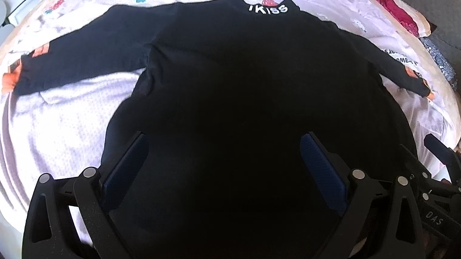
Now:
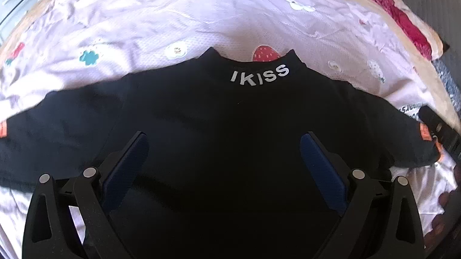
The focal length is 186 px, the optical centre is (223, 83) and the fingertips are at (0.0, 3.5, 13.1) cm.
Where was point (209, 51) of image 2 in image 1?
out of view
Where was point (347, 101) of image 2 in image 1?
[334, 31]
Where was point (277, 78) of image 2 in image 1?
[279, 12]
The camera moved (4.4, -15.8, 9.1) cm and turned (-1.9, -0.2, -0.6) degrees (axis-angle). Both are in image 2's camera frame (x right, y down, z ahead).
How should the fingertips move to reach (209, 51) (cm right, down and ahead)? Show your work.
Match in image 1: out of view, so can't triangulate
Depth by eye ≈ 27.0 cm
Right of the camera ≈ -2.1 cm
Down from the camera ≈ -4.8 cm
From the fingertips = (right, down, depth) - fingertips = (-2.1, -4.8, 27.0) - (0.0, 3.5, 13.1) = (-2.1, -8.3, 13.9) cm
Between the fingers? no
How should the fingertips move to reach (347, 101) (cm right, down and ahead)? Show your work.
Match in image 1: (334, 31)
Lens distortion: too large to triangulate
Depth by eye ≈ 25.5 cm
Right of the camera ≈ 20.4 cm
Down from the camera ≈ 3.0 cm
From the fingertips = (right, down, depth) - fingertips = (20.4, 3.0, 25.5) - (0.0, 3.5, 13.1) = (20.4, -0.5, 12.4) cm
Between the fingers? no
